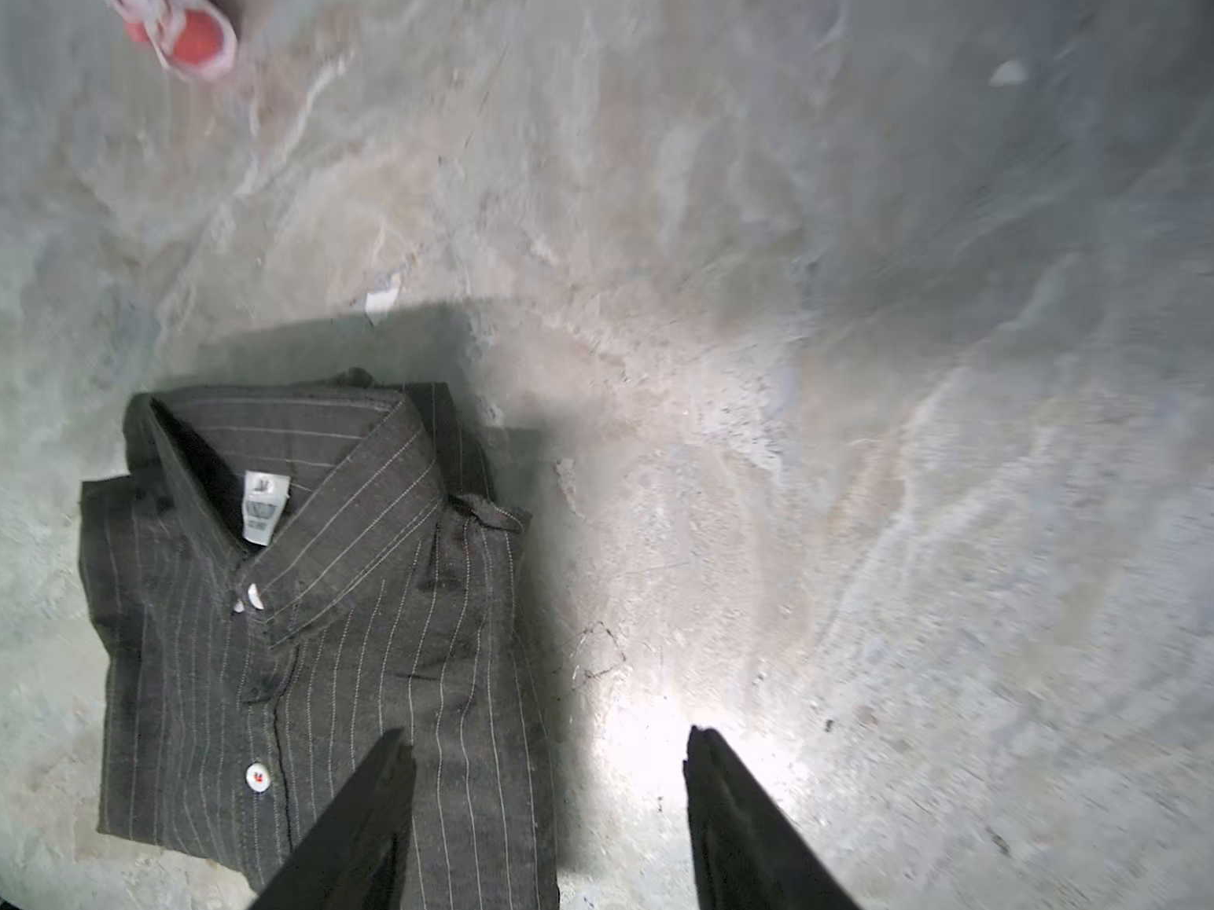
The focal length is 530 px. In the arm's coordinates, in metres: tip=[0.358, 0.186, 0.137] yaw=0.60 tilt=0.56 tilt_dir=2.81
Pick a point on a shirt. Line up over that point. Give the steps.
Shirt: pixel (326, 645)
Spot straight below the gripper: (649, 579)
Error right in the picture ≈ -0.121 m
Error up in the picture ≈ -0.023 m
Picture right, in the arm's axes = (cos(yaw), sin(yaw)) = (cos(0.60), sin(0.60)) = (0.825, 0.565)
Picture up, in the arm's axes = (-sin(yaw), cos(yaw)) = (-0.565, 0.825)
Move = error right × picture right + error up × picture up = -0.121 × (0.825, 0.565) + (-0.023) × (-0.565, 0.825) = (-0.087, -0.087) m
Target = tip + move = (0.358, 0.186) + (-0.087, -0.087) = (0.271, 0.099) m
Length of the move = √((-0.087)² + (-0.087)²) = 0.123 m
Already lined up (within 0.02 m)? 0.123 ≥ 0.02, so no
